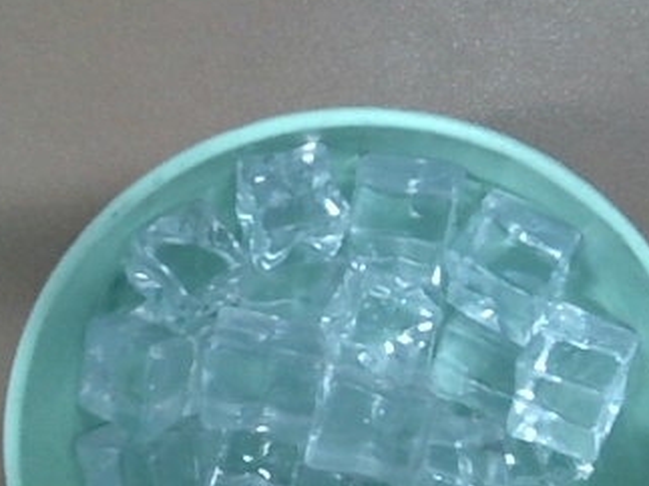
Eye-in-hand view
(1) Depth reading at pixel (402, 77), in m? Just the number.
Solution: 0.188
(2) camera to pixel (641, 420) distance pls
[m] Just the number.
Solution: 0.155
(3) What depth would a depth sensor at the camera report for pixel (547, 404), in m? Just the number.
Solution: 0.161
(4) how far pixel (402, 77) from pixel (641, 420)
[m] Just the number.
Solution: 0.095
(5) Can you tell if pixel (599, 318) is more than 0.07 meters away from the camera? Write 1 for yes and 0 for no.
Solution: 1
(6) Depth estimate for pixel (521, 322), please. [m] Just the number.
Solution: 0.161
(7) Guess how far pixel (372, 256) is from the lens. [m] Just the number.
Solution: 0.161
